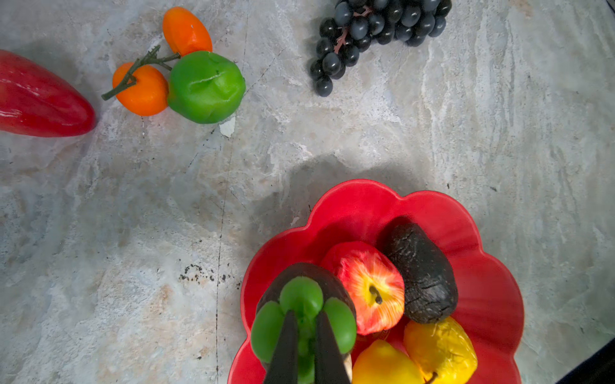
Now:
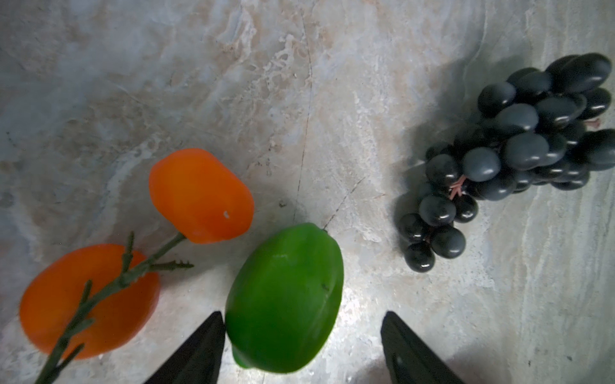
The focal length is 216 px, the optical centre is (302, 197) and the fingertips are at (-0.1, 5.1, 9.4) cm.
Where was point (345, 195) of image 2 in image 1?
[274, 57]
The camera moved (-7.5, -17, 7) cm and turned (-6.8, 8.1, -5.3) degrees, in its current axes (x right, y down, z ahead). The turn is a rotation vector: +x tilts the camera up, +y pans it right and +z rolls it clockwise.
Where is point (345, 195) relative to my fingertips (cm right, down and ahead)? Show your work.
Match in image 1: (274, 57)
Lens distortion: small, but non-square pixels can throw off triangulation
Depth ≈ 13.9 cm
Right of the camera = (x - centre x) * depth / focal length = (345 - 302) * 13.9 / 216 = 2.8 cm
Down from the camera = (y - centre y) * depth / focal length = (195 - 197) * 13.9 / 216 = -0.1 cm
From the fingertips = (right, down, depth) - fingertips = (2.8, -0.1, 13.9) - (-0.1, 5.1, 9.4) = (2.9, -5.2, 4.5) cm
Would the fingertips close on that exact spot? no
